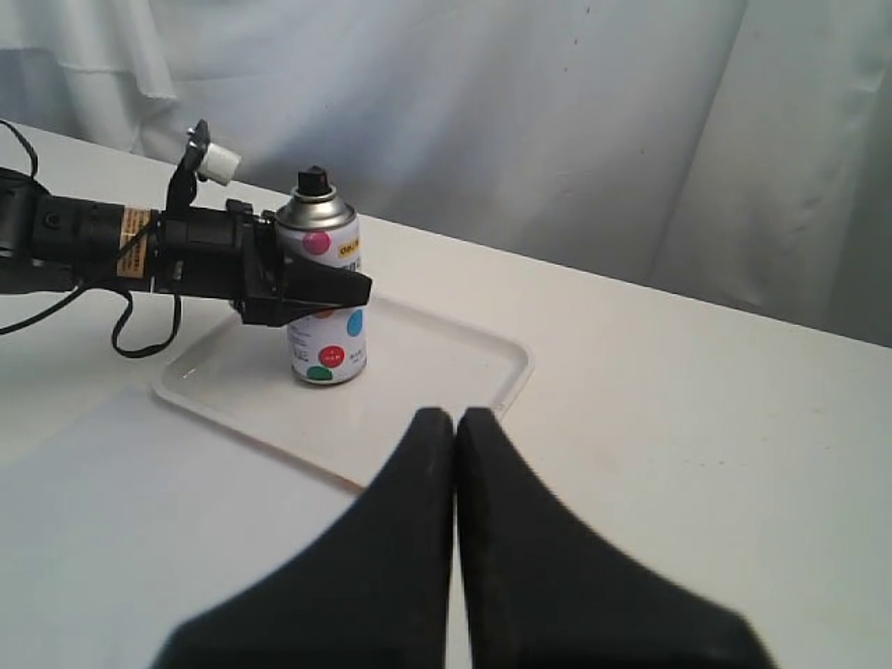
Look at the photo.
**Is the target, the spray can, left or right of where the fingers are?**
left

**How far forward, along the gripper's axis, is the spray can from the tips of the jaws? Use metres. Just the number.**
0.338

